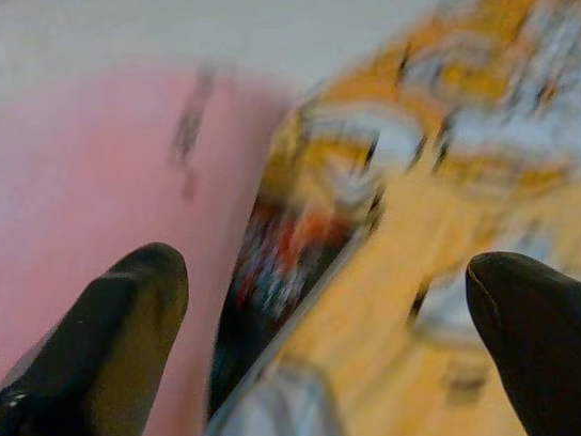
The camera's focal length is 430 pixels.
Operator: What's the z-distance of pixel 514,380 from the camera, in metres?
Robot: It's 0.086 metres away.
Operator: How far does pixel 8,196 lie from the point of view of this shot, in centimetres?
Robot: Roughly 23.7 centimetres.
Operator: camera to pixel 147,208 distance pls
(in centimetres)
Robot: 23.3 centimetres, roughly.
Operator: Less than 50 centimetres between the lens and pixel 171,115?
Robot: yes
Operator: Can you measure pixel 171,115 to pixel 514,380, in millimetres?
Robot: My estimate is 247 millimetres.
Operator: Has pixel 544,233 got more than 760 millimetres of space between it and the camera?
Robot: no
